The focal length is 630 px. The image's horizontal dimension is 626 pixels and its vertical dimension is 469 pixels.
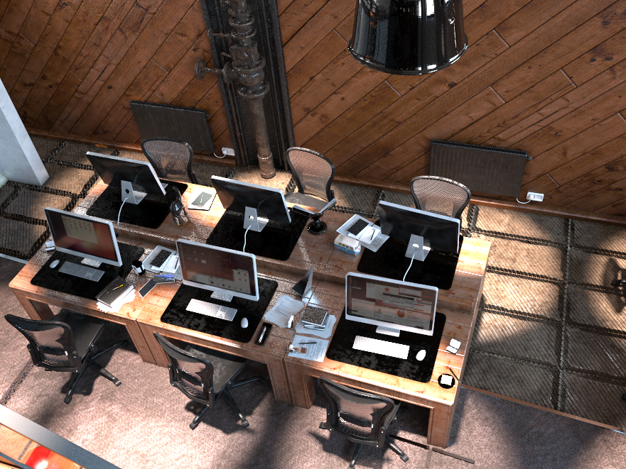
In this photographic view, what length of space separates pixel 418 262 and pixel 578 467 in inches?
83.0

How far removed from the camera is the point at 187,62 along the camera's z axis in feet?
23.4

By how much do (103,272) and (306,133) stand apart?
2800 mm

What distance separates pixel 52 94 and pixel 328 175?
13.5 ft

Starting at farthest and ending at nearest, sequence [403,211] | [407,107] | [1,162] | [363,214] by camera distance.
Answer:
[1,162] → [363,214] → [407,107] → [403,211]

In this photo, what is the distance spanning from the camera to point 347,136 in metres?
7.15

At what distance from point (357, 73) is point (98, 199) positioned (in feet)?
9.80

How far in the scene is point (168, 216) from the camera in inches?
250

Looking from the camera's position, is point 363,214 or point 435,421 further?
point 363,214

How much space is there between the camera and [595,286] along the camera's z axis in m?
6.22

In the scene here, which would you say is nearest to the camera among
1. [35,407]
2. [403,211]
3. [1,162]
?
[403,211]

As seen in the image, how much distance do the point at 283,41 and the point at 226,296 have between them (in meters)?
2.76

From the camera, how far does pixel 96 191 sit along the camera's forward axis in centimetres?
670

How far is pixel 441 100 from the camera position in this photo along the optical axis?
252 inches

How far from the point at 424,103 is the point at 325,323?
2.70m

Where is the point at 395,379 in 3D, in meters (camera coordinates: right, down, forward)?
(0.64, 1.12, 4.83)

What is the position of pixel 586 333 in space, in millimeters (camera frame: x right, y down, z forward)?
(2564, 925, 5836)

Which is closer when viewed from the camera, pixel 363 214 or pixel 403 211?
pixel 403 211

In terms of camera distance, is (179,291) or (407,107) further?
(407,107)

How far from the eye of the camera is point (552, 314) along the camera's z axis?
602cm

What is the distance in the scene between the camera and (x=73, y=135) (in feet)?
28.2

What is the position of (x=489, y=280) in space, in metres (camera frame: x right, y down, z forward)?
(1.80, 0.47, 6.38)

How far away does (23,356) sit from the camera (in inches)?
244
